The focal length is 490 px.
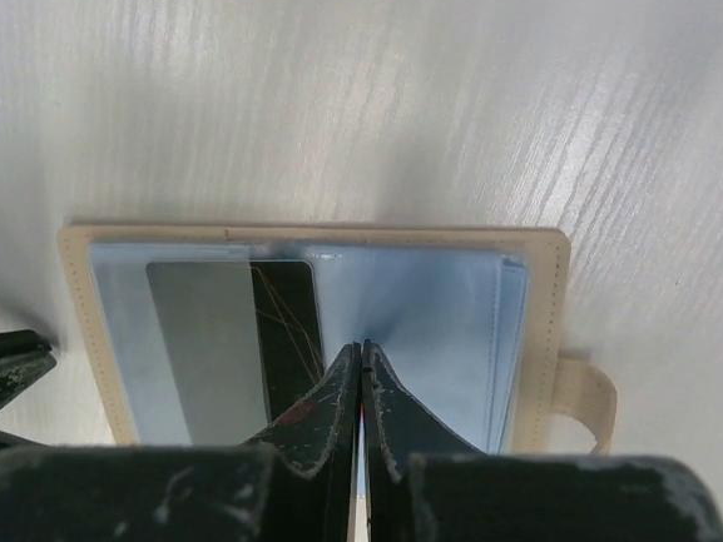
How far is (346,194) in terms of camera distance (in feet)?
0.474

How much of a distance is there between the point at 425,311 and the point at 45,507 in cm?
12.6

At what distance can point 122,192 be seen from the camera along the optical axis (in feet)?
0.512

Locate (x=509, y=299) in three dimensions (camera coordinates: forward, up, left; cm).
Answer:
(14.7, -0.9, -4.5)

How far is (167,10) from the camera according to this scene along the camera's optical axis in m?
0.134

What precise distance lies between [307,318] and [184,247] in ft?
0.147

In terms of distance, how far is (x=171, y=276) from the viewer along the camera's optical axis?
0.526ft

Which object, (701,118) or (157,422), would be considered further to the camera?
(157,422)

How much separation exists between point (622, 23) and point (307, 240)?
99mm

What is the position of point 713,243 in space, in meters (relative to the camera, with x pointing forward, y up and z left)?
(0.132, 0.008, -0.097)

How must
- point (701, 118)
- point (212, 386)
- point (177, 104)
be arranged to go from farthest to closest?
point (212, 386) > point (177, 104) > point (701, 118)

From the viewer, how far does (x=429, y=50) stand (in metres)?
0.127

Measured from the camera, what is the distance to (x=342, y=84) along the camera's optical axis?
13.3cm

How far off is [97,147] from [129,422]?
0.105m

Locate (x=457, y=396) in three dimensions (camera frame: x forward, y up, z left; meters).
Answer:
(0.161, -0.042, -0.032)

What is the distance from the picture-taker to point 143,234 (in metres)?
0.159

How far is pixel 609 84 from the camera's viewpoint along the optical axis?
0.123 meters

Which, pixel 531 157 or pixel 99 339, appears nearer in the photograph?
pixel 531 157

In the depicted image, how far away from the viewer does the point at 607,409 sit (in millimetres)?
151

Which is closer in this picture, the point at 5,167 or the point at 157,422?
the point at 5,167

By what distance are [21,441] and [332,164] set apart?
0.590ft

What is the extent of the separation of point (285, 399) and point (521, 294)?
87 millimetres

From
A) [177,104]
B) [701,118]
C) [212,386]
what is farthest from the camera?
[212,386]
